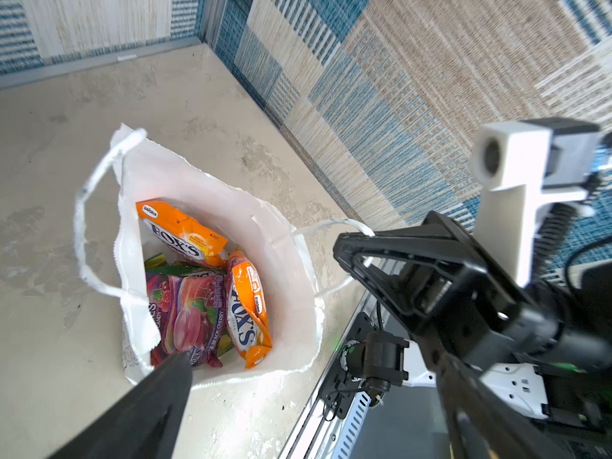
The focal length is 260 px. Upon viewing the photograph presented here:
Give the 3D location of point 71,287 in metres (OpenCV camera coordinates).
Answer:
(-0.334, 0.078, 0.375)

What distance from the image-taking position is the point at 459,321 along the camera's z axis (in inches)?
6.28

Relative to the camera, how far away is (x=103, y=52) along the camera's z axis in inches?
20.45

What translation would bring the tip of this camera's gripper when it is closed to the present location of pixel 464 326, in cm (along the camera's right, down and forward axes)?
(9.5, 0.7, 6.0)

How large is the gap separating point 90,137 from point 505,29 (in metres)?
0.684

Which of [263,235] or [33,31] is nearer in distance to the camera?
[263,235]

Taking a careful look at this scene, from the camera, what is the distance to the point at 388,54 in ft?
1.537

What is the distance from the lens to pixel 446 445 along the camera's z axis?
0.619 meters

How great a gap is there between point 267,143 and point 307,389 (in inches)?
20.44

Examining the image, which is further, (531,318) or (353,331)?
(353,331)

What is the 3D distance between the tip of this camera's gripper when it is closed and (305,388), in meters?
0.463

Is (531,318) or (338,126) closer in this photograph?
(531,318)

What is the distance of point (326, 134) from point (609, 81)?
48.3 cm

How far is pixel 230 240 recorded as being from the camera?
1.142 feet

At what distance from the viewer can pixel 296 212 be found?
619 mm

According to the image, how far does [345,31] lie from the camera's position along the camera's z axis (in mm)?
489

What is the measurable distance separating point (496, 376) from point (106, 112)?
2.562 ft

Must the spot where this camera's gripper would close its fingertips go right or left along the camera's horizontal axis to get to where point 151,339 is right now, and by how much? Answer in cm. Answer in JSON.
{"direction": "left", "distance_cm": 12.5}

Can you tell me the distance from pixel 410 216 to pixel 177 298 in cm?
54.2

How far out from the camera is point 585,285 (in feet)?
0.541

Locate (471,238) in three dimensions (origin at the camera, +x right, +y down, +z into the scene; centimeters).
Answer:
(11.7, 0.6, 17.9)

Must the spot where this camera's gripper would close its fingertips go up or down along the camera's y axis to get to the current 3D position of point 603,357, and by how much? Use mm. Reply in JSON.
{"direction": "down", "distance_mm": 31}

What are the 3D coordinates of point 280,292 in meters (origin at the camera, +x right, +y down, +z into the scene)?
(-0.031, 0.071, 0.318)

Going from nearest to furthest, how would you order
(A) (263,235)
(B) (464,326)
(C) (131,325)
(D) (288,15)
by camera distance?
(B) (464,326) < (C) (131,325) < (A) (263,235) < (D) (288,15)

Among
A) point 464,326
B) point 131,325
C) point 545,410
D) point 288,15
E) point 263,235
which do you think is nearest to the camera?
point 464,326

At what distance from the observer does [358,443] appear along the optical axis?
51.7 cm

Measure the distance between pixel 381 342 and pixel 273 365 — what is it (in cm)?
25.0
